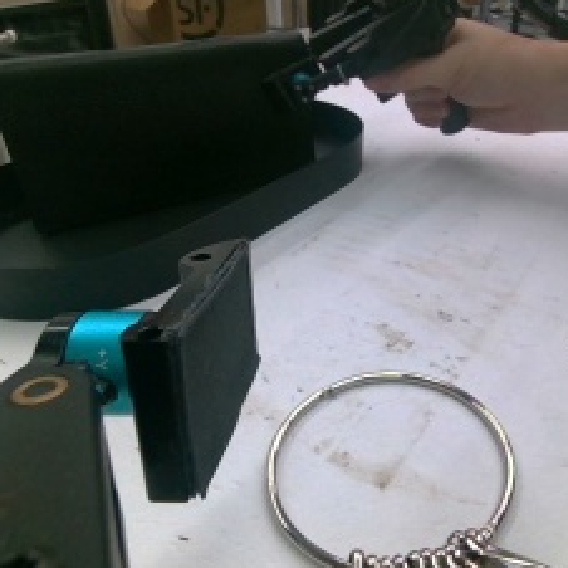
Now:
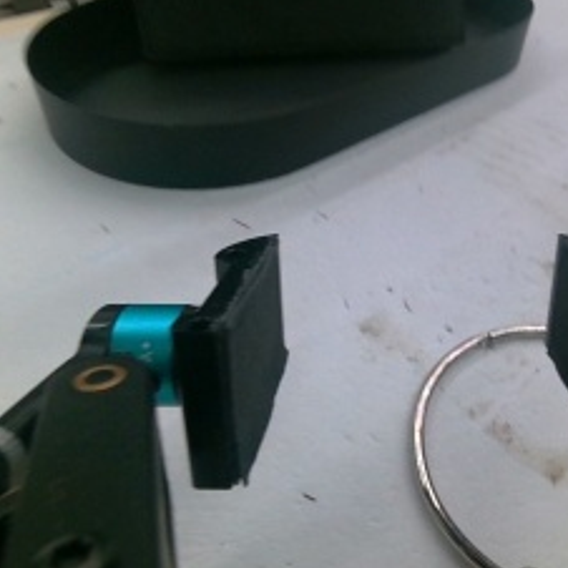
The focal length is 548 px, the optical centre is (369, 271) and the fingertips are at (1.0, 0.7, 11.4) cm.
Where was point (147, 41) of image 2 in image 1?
[32, 205]
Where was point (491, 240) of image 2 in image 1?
[334, 314]
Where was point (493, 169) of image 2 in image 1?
[337, 259]
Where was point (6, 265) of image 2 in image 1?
out of view
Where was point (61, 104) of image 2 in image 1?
out of view
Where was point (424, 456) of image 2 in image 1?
[276, 488]
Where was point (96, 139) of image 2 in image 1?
out of view
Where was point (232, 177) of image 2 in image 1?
[114, 300]
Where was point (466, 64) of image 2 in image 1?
[315, 177]
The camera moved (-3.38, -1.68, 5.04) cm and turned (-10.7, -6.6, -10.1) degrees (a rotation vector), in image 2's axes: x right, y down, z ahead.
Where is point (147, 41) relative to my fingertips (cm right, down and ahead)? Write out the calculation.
Same point in image 1: (32, 205)
Lens distortion: small, but the point shifts too little to triangulate reliably
Depth by eye: about 28.4 cm
Right of the camera: about -11.7 cm
Down from the camera: about -12.0 cm
Offset = (right, down, depth) - fingertips = (-11.7, -12.0, 28.4) - (1.0, 0.7, 11.4) = (-12.7, -12.7, 17.0) cm
Would closing now pinch that exact spot? no
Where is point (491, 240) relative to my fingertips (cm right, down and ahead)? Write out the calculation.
Same point in image 1: (334, 314)
Lens distortion: small
Corrected for the turn = (334, 314) rotated by (10.7, 6.6, 10.1) degrees = (399, 211)
Disparity in x = 399 - 491 = -92 px
Pixels from centre = 399 - 369 = 30 px
Depth = (focal length * move right - pixels from centre * move ahead) / disparity = (548 * (-3.38) - 30 * 5.04) / (-92) = (-1852.24 - 151.2) / (-92) = -2003.44 / (-92) = 21.8 cm
Right of the camera = (x - centre x) * depth / focal length = (491 - 369) * 21.8 / 548 = 4.9 cm
Down from the camera = (y - centre y) * depth / focal length = (240 - 271) * 21.8 / 548 = -1.2 cm
Offset = (right, down, depth) - fingertips = (4.9, -1.2, 21.8) - (1.0, 0.7, 11.4) = (3.9, -1.9, 10.4) cm
Would closing now pinch that exact spot? no
